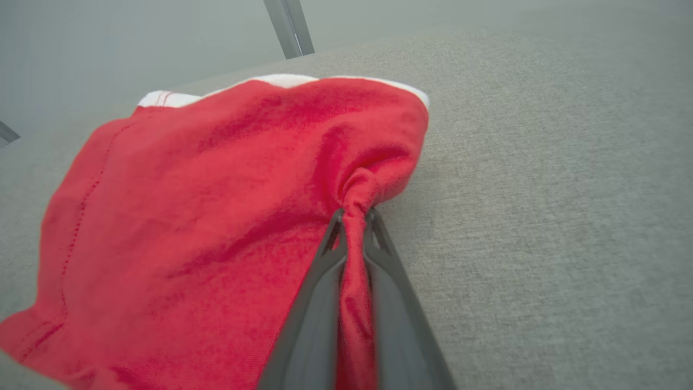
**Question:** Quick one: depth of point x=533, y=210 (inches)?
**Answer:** 5.3 in.

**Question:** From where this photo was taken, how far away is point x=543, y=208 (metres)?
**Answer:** 0.133 m.

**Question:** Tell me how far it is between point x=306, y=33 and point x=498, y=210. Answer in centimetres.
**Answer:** 63.6 cm.

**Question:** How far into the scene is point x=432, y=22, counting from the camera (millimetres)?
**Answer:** 582 mm.

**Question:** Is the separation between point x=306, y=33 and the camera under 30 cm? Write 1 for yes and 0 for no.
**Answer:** 0

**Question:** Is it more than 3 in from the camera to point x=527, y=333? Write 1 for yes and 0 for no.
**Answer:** 1

